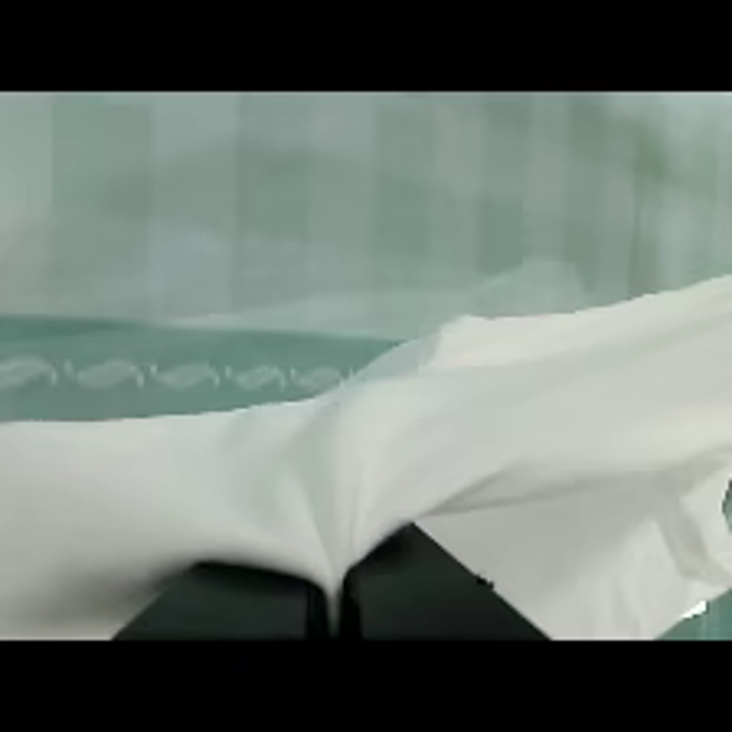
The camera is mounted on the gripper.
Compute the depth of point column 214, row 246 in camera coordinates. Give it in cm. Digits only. 33.3
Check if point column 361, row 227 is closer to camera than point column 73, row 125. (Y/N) N.
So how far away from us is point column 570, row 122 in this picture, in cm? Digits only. 48.4
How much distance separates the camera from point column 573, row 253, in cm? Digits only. 49.5
